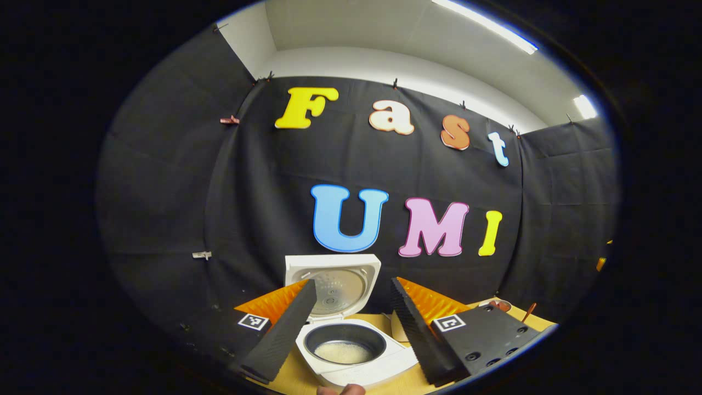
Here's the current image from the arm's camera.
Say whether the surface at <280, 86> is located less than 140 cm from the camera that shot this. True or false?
true
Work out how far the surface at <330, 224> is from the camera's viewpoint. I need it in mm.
701 mm
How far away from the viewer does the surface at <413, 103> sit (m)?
0.796 m
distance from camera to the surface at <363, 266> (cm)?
37.9 cm
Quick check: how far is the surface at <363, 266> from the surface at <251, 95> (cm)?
110.0 cm
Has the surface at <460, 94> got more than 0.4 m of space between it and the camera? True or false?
true
